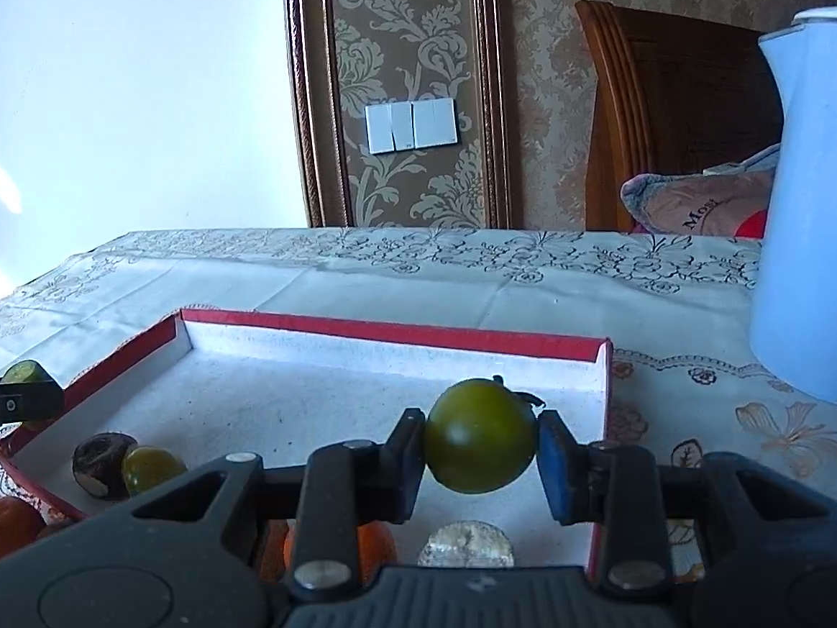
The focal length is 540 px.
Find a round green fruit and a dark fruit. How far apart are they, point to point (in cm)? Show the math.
Round green fruit: at (482, 426), depth ≈ 12.8 cm
Dark fruit: at (98, 456), depth ≈ 22.5 cm
Offset across the image ≈ 21.3 cm
Depth offset = 22.5 − 12.8 = 9.7 cm
Total distance = √(offset across the image² + depth offset²) = √(21.3² + 9.7²) = 23.4 cm
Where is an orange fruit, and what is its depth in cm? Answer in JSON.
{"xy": [374, 537], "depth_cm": 17.7}
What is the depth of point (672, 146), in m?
1.166
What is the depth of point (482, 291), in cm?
45.8
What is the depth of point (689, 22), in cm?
121.6
